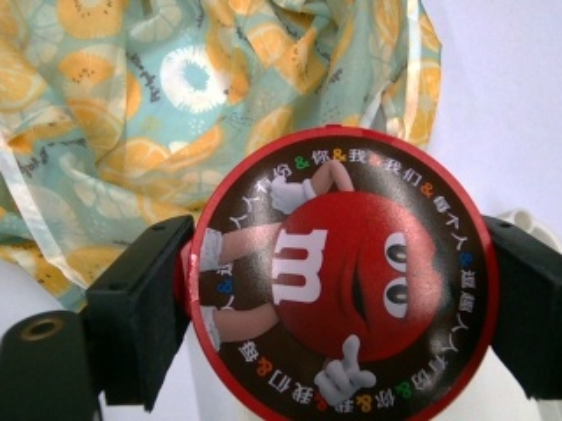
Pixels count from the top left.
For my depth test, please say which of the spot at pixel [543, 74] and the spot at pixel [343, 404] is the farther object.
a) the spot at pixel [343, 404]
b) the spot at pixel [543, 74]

b) the spot at pixel [543, 74]

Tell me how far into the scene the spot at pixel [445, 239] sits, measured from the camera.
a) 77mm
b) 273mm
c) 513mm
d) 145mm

a) 77mm

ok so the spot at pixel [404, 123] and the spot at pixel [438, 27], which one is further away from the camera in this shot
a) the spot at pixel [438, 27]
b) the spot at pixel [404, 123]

a) the spot at pixel [438, 27]

